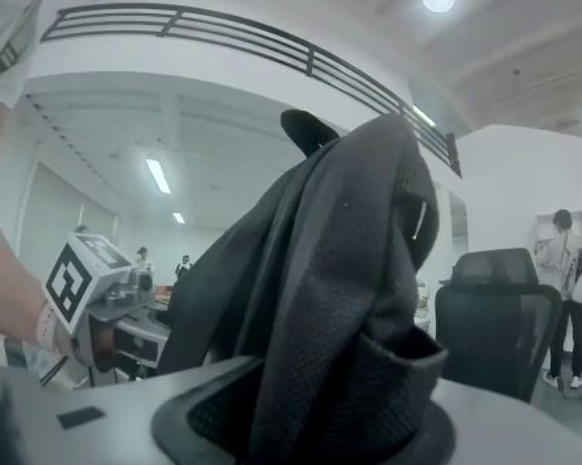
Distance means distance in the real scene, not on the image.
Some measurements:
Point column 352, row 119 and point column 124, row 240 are 18.3 feet apart.
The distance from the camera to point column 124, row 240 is 14.2 feet.
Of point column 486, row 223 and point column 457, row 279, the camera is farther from point column 486, row 223.
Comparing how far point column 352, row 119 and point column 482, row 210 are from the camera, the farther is point column 482, row 210.
